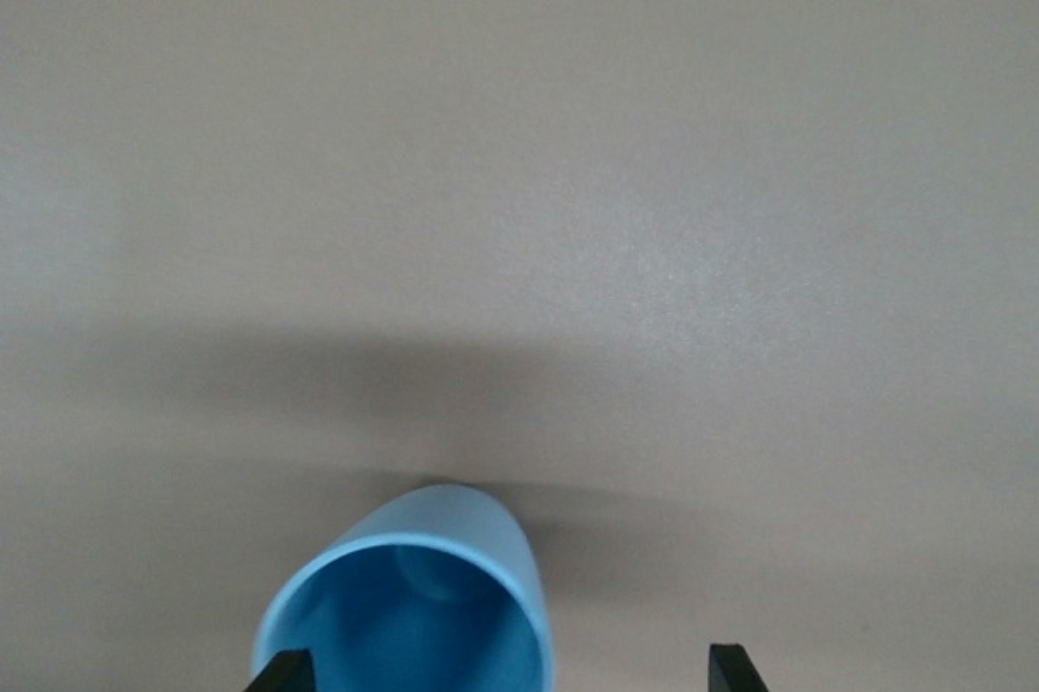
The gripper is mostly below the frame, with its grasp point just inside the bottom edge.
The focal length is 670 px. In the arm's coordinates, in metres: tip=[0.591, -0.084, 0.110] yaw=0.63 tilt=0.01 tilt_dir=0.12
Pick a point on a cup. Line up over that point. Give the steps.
Cup: at (420, 616)
Spot straight below the gripper: (524, 532)
Gap right in the image ≈ -0.040 m
Gap up in the image ≈ -0.030 m
Image right, in the arm's axes = (cos(yaw), sin(yaw)) = (cos(0.63), sin(0.63)) = (0.808, 0.589)
Image up, in the arm's axes = (-sin(yaw), cos(yaw)) = (-0.589, 0.808)
Move = gap right × image right + gap up × image up = -0.040 × (0.808, 0.589) + (-0.030) × (-0.589, 0.808) = (-0.015, -0.048) m
Target = tip + move = (0.591, -0.084) + (-0.015, -0.048) = (0.576, -0.132) m
Length of the move = √((-0.015)² + (-0.048)²) = 0.050 m
Lined up before moving (within 0.02 m)? 0.050 ≥ 0.02, so no
